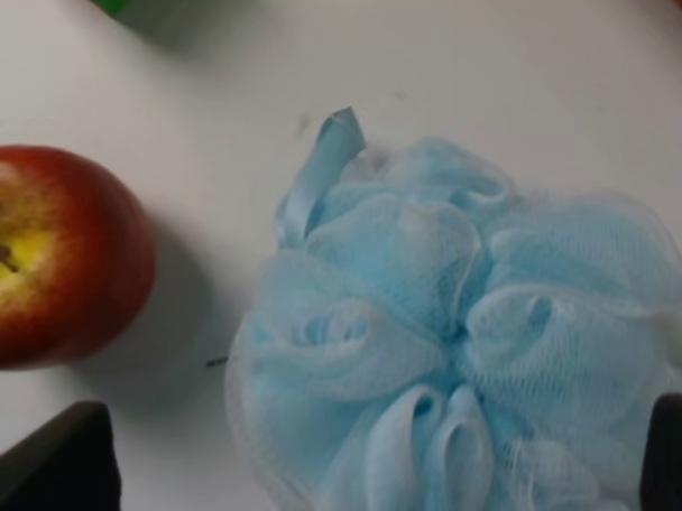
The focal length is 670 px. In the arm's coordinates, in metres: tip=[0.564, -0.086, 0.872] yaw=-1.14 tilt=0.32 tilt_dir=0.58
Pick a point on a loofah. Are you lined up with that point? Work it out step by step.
Loofah: at (449, 344)
Where the gripper would land: (384, 354)
Offset right in the picture ≈ 0.016 m
Offset up in the picture ≈ 0.001 m
Picture right, in the arm's axes = (cos(yaw), sin(yaw)) = (cos(-1.14), sin(-1.14)) = (0.418, -0.909)
Picture up, in the arm's axes = (-sin(yaw), cos(yaw)) = (0.909, 0.418)
Move = offset right × picture right + offset up × picture up = 0.016 × (0.418, -0.909) + 0.001 × (0.909, 0.418) = (0.008, -0.014) m
Goal = tip + move = (0.564, -0.086) + (0.008, -0.014) = (0.572, -0.100) m
Length of the move = √(0.008² + (-0.014)²) = 0.016 m
Lined up (within 0.02 m)? 0.016 < 0.02, so yes
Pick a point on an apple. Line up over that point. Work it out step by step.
Apple: at (62, 253)
Where the gripper would land: (384, 354)
Offset right in the picture ≈ -0.100 m
Offset up in the picture ≈ 0.022 m
Picture right, in the arm's axes = (cos(yaw), sin(yaw)) = (cos(-1.14), sin(-1.14)) = (0.418, -0.909)
Picture up, in the arm's axes = (-sin(yaw), cos(yaw)) = (0.909, 0.418)
Move = offset right × picture right + offset up × picture up = -0.100 × (0.418, -0.909) + 0.022 × (0.909, 0.418) = (-0.022, 0.100) m
Goal = tip + move = (0.564, -0.086) + (-0.022, 0.100) = (0.542, 0.014) m
Length of the move = √((-0.022)² + 0.100²) = 0.102 m
Lined up already (within 0.02 m)? 0.102 ≥ 0.02, so no
